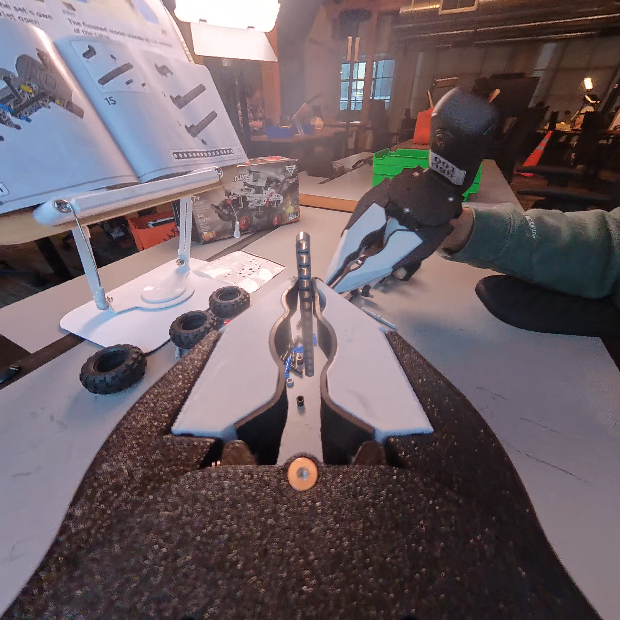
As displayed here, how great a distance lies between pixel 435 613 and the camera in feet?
0.121

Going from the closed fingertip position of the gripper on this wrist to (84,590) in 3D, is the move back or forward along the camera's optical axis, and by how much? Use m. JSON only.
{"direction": "back", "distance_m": 0.114}

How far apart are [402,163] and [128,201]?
2.335ft

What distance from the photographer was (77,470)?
206mm

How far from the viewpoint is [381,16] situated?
15.896ft

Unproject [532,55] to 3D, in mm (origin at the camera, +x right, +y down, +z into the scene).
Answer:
(3957, -4537, 4629)

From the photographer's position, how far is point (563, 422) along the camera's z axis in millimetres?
240

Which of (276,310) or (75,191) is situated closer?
(276,310)

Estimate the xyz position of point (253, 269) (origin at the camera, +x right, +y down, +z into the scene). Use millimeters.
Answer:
(-101, -72, 465)

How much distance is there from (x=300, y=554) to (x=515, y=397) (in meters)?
0.307

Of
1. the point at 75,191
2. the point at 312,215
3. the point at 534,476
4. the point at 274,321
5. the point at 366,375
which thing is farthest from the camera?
the point at 312,215

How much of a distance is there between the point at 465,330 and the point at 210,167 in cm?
40.1

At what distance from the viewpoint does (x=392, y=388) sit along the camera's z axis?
7.5 cm

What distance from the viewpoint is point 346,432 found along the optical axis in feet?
0.235

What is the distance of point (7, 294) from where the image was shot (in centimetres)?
165.4

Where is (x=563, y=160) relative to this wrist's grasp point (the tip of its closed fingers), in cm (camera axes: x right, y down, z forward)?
(394.1, -231.7, 389.9)

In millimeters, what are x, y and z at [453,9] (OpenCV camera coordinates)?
(2528, -5299, 4582)

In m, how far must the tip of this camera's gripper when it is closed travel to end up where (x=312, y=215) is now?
0.629

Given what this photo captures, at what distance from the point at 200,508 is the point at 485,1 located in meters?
7.469

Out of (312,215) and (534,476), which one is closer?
(534,476)

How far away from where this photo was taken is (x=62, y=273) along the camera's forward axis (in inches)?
63.43

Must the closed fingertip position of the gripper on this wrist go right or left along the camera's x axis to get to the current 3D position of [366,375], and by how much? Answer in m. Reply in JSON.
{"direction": "right", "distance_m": 0.017}

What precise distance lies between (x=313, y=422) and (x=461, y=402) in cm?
19.0

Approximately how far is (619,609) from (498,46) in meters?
7.486

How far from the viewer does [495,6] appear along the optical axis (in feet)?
14.465

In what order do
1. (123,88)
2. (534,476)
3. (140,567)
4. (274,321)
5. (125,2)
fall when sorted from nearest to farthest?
(140,567)
(274,321)
(534,476)
(123,88)
(125,2)

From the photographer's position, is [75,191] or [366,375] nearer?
[366,375]
